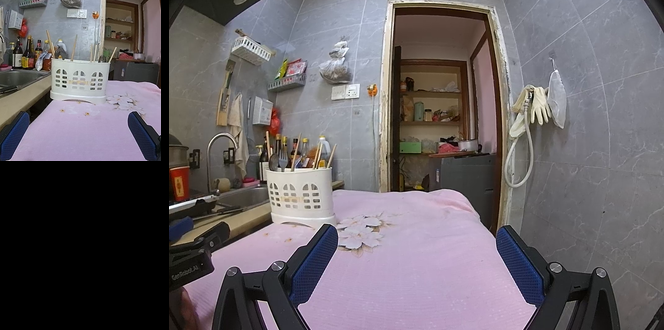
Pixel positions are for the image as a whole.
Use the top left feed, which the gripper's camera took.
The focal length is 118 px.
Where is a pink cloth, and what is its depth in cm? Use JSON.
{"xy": [86, 141], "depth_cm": 17.9}
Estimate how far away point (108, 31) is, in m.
2.072
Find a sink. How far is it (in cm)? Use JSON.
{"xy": [17, 77], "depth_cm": 76.7}
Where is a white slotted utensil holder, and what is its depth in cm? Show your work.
Pixel: (79, 80)
Endpoints: (51, 78), (107, 83)
Apparent size = sqrt((107 - 51)^2 + (83 - 78)^2) = 56 px
Physical size ≈ 17.1 cm
Depth = focal length * physical size / apparent size = 118 * 17.1 / 56 = 36.0 cm
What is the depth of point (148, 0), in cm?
139.3
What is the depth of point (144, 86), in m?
0.543
